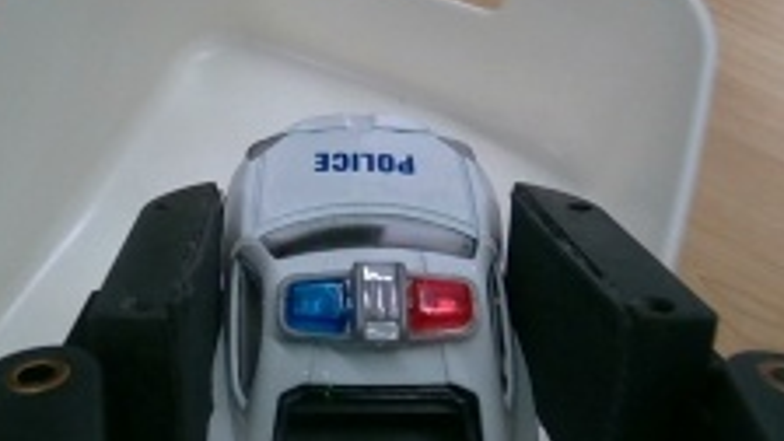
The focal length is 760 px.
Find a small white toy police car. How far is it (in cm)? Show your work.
Location: (376, 421)
Opposite edges: (222, 350), (516, 350)
Apparent size = 516 − 222 = 294 px
Actual size ≈ 3.6 cm
Depth = focal length × actual size ÷ apparent size = 760 × 3.6 ÷ 294 = 9.3 cm
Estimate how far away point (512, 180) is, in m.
0.293
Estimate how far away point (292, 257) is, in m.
0.093
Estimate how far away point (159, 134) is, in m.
0.313
